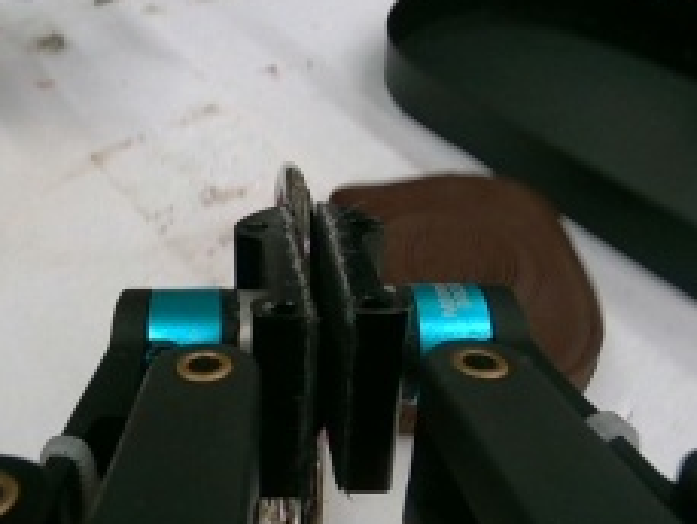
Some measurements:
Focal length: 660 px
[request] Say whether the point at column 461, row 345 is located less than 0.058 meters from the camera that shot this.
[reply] nope
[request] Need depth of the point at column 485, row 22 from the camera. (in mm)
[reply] 422
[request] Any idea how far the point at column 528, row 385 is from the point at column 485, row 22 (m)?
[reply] 0.387
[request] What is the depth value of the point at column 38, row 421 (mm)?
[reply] 217
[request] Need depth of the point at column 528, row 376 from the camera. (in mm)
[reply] 75
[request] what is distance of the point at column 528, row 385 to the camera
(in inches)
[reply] 2.9
